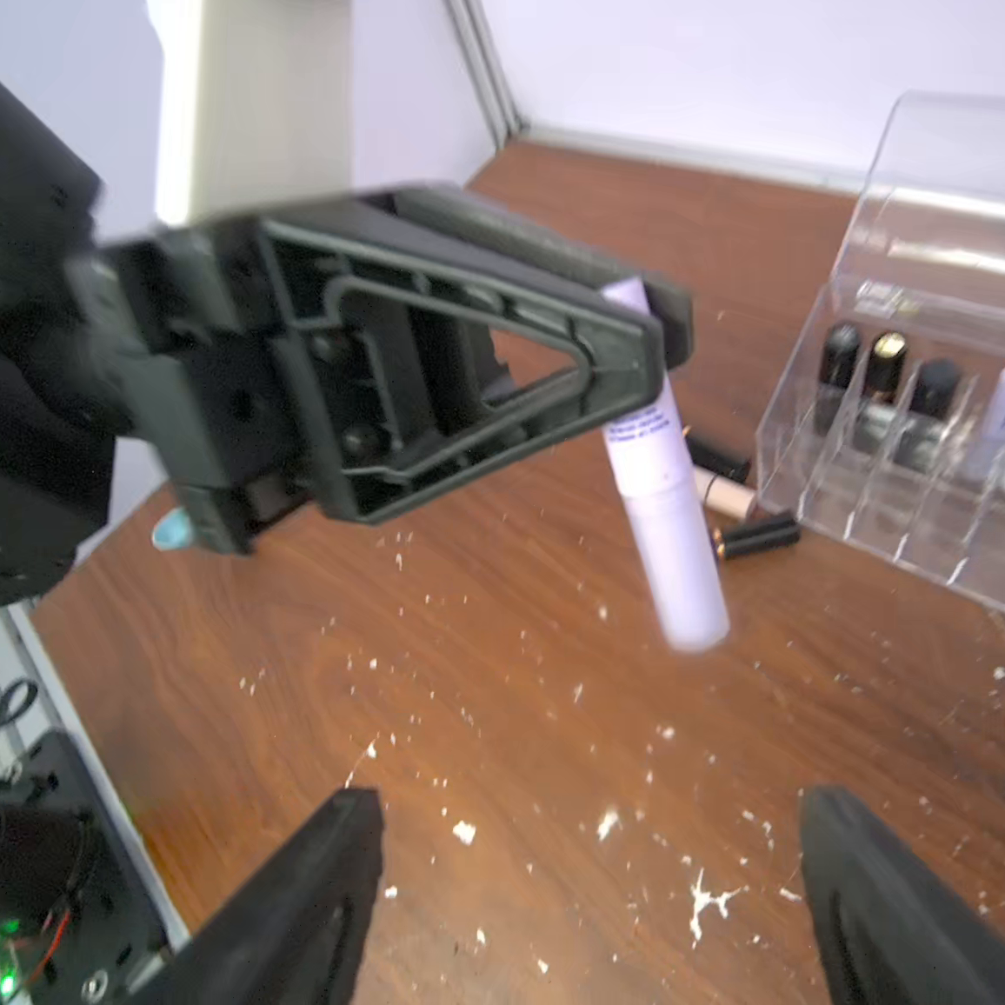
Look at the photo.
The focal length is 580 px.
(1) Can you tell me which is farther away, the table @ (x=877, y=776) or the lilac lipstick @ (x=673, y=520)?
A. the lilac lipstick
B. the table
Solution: B
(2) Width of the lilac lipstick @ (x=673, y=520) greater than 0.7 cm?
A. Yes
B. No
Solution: A
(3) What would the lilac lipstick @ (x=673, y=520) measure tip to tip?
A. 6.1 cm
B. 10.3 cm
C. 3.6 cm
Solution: A
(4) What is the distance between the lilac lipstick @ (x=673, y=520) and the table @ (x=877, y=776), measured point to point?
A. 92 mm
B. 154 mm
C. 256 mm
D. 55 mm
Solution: C
